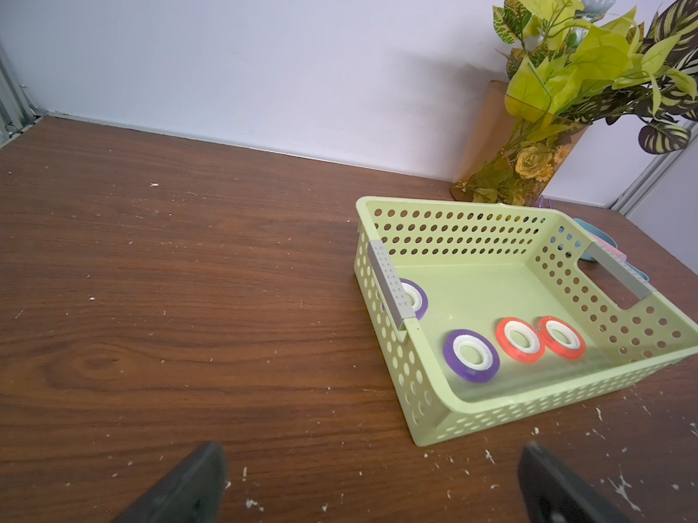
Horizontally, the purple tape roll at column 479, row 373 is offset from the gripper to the right.
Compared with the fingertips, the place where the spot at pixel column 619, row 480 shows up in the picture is lower.
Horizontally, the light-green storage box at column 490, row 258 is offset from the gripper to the right.
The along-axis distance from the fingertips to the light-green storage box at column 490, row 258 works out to 0.322 m.
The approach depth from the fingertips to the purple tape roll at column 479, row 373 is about 0.147 m.
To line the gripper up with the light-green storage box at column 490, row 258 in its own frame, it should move 0.166 m to the right and 0.071 m down.
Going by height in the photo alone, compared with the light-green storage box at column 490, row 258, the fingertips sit lower.
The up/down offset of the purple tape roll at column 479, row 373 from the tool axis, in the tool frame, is 0.106 m down.
